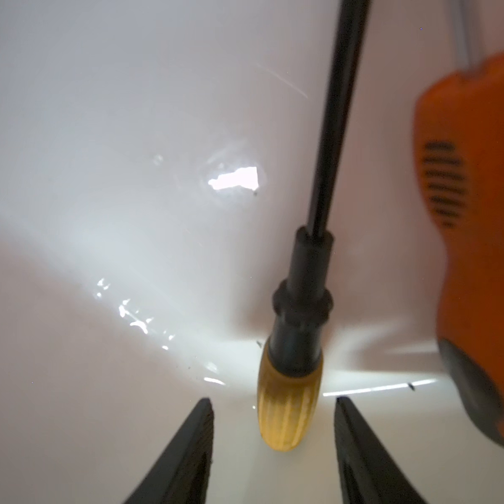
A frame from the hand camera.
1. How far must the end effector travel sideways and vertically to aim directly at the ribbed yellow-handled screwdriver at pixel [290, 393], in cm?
right 0.3 centimeters, up 0.5 centimeters
